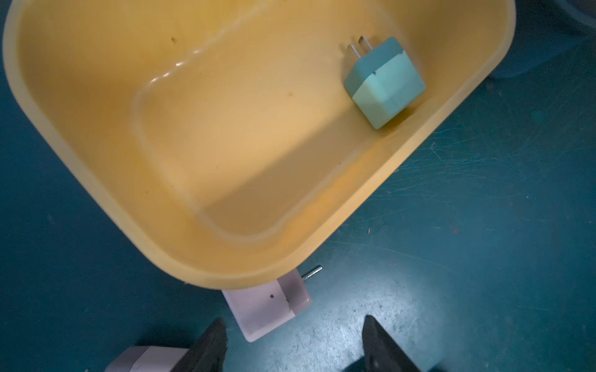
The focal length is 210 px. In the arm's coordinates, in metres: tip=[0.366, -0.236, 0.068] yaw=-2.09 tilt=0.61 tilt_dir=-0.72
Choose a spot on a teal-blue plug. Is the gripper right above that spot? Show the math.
Teal-blue plug: pixel (383, 83)
Where the gripper would land: (288, 294)
Offset right in the image: about 0.065 m
Offset up in the image: about 0.128 m
Image right, in the arm's axes = (cos(yaw), sin(yaw)) = (cos(-2.09), sin(-2.09)) = (-0.496, -0.868)
Image up, in the arm's axes = (-sin(yaw), cos(yaw)) = (0.868, -0.496)
Move = offset right * image right + offset up * image up = 0.065 * (-0.496, -0.868) + 0.128 * (0.868, -0.496) = (0.079, -0.120) m
Goal = tip + move = (0.366, -0.236) + (0.079, -0.120) = (0.445, -0.356) m
Distance to move = sqrt(0.079^2 + (-0.120)^2) = 0.144 m
Lined up (within 0.02 m)? 0.144 >= 0.02, so no
